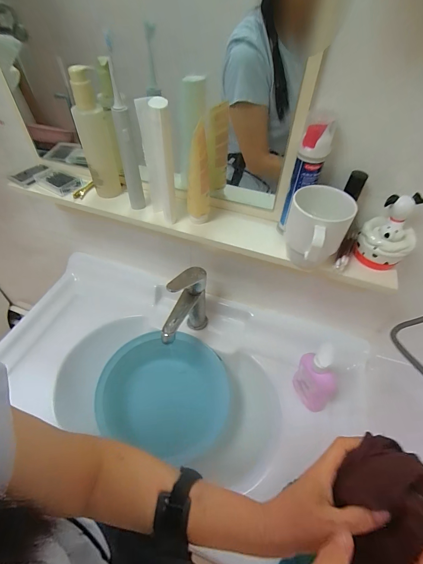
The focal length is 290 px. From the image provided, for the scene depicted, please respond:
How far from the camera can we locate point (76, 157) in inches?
23.98

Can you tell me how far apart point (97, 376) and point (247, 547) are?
1.601 feet

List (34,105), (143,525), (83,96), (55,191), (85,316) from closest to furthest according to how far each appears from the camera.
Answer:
(143,525) → (83,96) → (55,191) → (85,316) → (34,105)

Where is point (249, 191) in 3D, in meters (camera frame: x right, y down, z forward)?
(0.074, -0.177, 0.563)

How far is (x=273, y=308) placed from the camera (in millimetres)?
685

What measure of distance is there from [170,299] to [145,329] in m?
0.100

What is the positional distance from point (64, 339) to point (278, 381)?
53.7 cm

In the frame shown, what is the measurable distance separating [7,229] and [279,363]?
4.658ft

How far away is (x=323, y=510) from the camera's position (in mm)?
275

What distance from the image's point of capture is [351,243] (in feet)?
1.472

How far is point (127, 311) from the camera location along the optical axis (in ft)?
2.515

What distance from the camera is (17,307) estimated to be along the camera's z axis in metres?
1.427

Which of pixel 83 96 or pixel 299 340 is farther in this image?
pixel 299 340

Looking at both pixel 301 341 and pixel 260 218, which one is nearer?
pixel 260 218

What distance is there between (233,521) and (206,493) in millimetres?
37

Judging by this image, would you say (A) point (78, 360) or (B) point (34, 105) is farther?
(B) point (34, 105)

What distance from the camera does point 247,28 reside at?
0.725 metres

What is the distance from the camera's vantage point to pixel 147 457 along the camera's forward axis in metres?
0.337

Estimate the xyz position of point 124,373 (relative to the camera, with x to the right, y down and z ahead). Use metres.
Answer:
(-0.205, 0.215, 0.674)

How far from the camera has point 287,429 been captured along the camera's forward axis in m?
0.592

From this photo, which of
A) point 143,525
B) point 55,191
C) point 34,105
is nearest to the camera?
point 143,525

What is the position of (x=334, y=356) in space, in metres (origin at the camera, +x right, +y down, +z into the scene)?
(0.274, 0.165, 0.638)

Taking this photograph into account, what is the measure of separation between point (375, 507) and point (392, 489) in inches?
0.88
